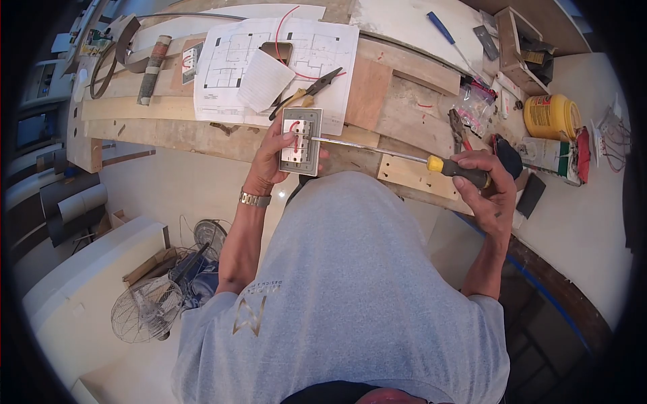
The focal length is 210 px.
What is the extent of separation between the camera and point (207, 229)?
1693mm

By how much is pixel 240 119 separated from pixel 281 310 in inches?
17.74

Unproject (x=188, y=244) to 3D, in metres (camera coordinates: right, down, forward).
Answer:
(-1.374, 0.442, 1.731)

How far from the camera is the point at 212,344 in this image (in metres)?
0.175

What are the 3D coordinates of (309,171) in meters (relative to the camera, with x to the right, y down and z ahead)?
(-0.027, -0.051, 0.365)

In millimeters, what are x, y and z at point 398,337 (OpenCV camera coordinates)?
(69, 129, 154)

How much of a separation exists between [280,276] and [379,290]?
118 mm

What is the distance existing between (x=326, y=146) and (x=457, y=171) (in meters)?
0.351

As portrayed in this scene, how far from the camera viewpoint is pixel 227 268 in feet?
1.233

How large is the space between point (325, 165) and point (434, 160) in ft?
1.068

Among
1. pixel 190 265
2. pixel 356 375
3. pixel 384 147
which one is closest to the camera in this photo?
pixel 356 375

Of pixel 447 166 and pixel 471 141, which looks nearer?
pixel 447 166

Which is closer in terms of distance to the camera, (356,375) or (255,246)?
(356,375)

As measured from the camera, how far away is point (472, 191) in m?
0.226

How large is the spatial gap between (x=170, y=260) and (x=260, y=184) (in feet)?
7.320

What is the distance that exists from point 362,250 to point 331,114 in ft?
1.046

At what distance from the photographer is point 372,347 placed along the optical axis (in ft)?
0.499

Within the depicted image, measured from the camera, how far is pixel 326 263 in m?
0.232

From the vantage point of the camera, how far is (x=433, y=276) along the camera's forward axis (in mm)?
228

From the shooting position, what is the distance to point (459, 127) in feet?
1.368

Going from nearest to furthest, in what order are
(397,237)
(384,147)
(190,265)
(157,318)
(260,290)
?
(260,290), (397,237), (384,147), (157,318), (190,265)

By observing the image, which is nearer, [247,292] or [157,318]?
[247,292]

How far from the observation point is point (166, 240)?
1804mm
